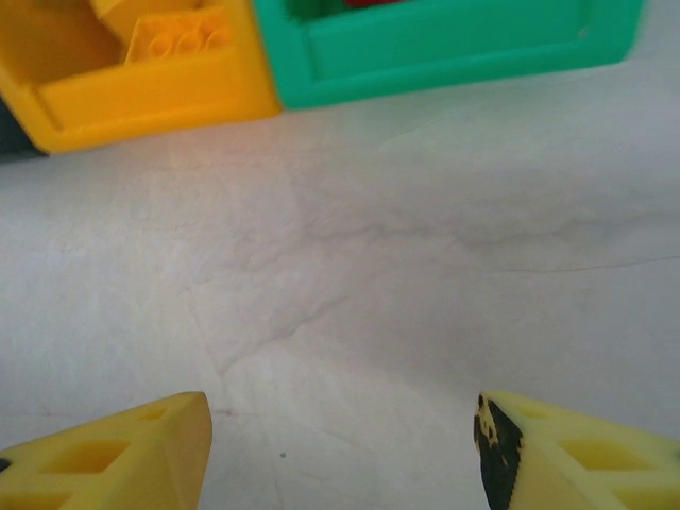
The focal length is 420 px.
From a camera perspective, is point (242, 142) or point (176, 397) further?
point (242, 142)

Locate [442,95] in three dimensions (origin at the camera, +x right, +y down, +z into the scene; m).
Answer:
(0.046, -0.069, 0.177)

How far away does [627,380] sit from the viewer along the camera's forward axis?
0.136 metres

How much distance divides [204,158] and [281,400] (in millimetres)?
120

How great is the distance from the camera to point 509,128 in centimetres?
16.6

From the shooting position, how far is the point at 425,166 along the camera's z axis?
172 millimetres

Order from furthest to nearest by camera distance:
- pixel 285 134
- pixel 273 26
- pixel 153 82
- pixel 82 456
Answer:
pixel 285 134, pixel 153 82, pixel 273 26, pixel 82 456

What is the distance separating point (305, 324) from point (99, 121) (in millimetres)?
125

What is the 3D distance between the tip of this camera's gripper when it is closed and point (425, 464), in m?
0.074

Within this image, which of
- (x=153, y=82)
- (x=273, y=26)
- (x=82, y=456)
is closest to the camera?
(x=82, y=456)

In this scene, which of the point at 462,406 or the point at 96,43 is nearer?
the point at 462,406

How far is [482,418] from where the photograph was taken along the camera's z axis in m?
0.088

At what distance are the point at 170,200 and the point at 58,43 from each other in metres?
0.088

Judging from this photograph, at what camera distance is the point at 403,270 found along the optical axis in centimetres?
16.5

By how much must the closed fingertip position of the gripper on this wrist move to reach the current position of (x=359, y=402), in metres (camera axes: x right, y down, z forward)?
(0.008, 0.020, 0.066)

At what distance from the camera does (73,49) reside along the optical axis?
0.200 meters

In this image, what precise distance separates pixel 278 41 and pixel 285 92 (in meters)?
0.018

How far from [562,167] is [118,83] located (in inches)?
7.05

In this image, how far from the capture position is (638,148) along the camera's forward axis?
0.151 m

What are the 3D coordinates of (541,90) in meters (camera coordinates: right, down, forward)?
(0.082, -0.066, 0.165)

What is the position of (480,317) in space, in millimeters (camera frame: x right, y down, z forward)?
(54, 22, 153)

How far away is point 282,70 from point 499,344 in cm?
12.7

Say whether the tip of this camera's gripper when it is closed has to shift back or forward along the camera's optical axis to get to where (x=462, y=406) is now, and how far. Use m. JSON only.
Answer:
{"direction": "forward", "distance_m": 0.055}

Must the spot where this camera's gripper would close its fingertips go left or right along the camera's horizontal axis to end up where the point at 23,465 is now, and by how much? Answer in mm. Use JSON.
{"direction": "left", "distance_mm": 48}

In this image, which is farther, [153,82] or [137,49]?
[137,49]

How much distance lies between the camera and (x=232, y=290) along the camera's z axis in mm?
184

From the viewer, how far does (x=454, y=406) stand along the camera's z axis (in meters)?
0.149
